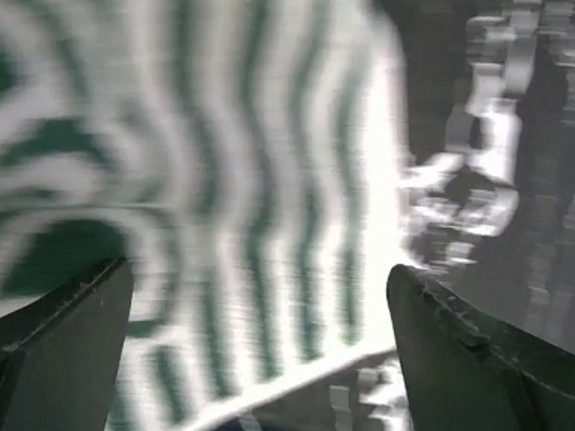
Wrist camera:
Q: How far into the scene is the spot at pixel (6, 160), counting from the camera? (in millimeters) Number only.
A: 134
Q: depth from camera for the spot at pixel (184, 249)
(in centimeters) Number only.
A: 16.5
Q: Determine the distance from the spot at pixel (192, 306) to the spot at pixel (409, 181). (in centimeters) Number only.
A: 8.4
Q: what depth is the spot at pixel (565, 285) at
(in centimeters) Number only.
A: 26.9
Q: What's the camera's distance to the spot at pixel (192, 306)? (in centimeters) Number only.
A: 17.1
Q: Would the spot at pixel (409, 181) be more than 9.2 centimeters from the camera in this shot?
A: Yes
